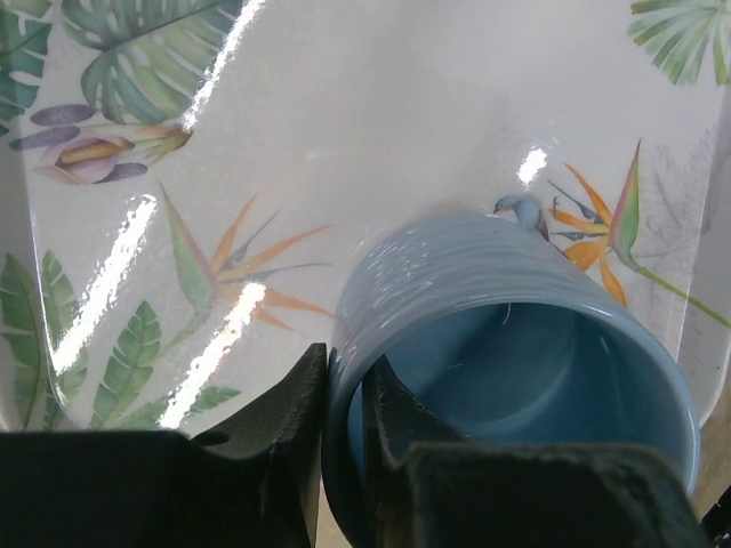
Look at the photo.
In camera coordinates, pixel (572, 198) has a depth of 0.189 m.
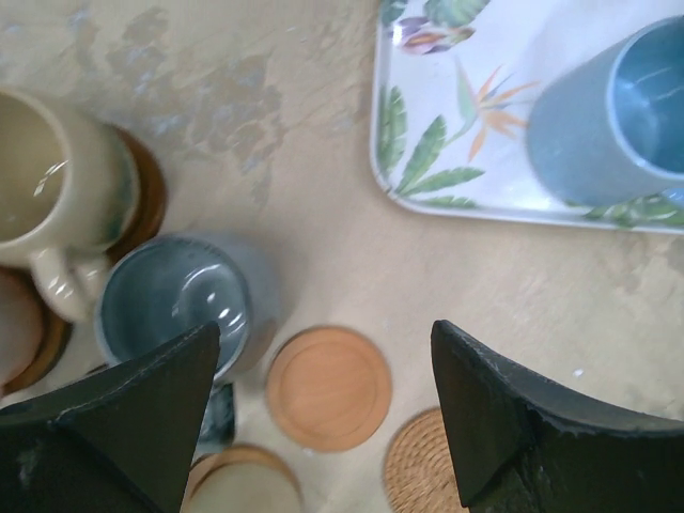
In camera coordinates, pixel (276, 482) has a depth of 0.296 m.
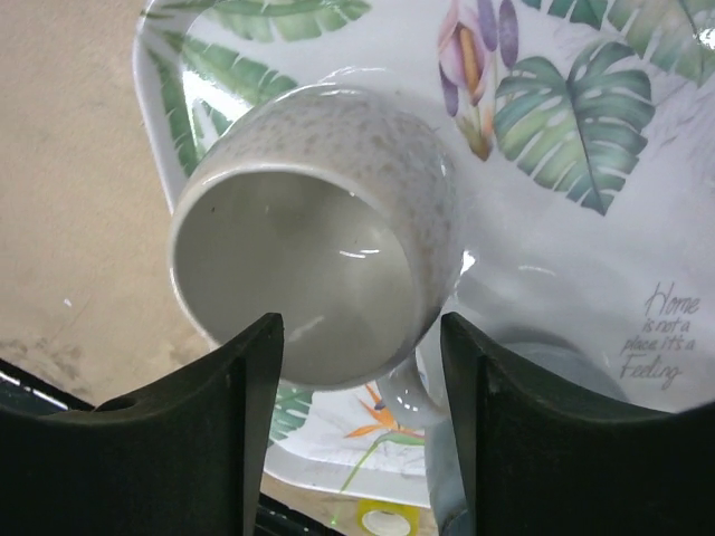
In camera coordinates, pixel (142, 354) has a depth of 0.295 m.
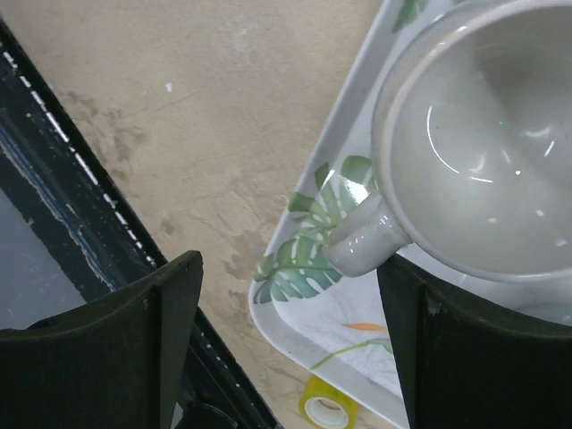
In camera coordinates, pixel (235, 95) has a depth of 0.216 m.
